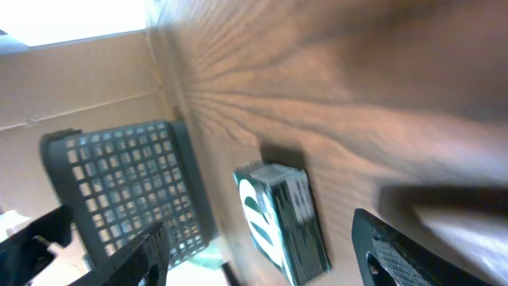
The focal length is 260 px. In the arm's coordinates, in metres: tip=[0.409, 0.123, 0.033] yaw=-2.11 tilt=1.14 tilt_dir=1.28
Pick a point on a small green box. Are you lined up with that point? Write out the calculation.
Small green box: pixel (272, 183)
Where the gripper would land if lowered vertically: (349, 195)
Offset right in the image ~ -0.032 m
Offset up in the image ~ -0.015 m, after correcting for the viewing angle (in raw pixels, the point is above the landing spot)
Image right, in the arm's axes = (cos(yaw), sin(yaw)) = (cos(-2.11), sin(-2.11)) = (-0.513, -0.858)
Image up, in the arm's axes = (-sin(yaw), cos(yaw)) = (0.858, -0.513)
Move = offset right * image right + offset up * image up = -0.032 * (-0.513, -0.858) + (-0.015) * (0.858, -0.513) = (0.004, 0.035) m
Goal = tip + move = (0.409, 0.123) + (0.004, 0.035) = (0.413, 0.158) m
Distance to move = sqrt(0.004**2 + 0.035**2) = 0.035 m
Lined up (within 0.02 m)? 0.035 >= 0.02, so no
